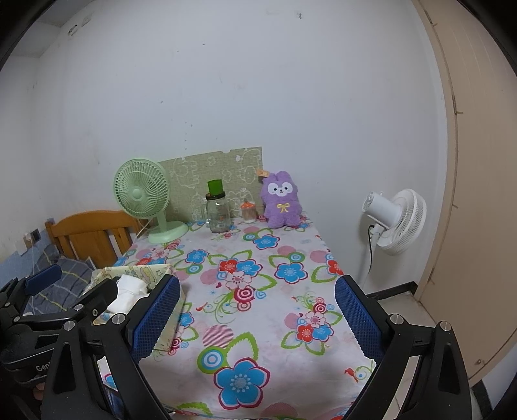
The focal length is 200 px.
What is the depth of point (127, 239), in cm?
85.1
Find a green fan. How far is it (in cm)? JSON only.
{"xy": [141, 184], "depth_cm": 55.5}
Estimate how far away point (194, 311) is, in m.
0.376
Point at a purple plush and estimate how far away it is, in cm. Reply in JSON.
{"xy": [279, 194], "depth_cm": 70.2}
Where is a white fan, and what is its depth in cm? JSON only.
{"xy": [399, 217], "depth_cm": 63.6}
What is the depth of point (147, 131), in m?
0.690
